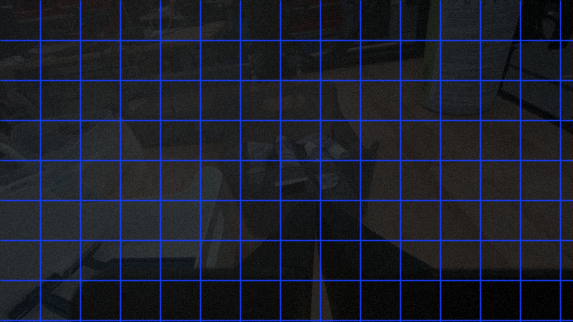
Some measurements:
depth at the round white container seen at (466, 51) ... 0.382 m
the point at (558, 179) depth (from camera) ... 0.300 m
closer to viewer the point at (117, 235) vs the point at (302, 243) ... the point at (302, 243)
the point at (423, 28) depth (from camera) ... 0.671 m
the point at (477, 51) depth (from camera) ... 0.376 m
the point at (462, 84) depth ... 0.403 m
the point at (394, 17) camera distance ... 4.015 m
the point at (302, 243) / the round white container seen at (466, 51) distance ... 0.424 m
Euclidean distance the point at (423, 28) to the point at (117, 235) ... 0.732 m
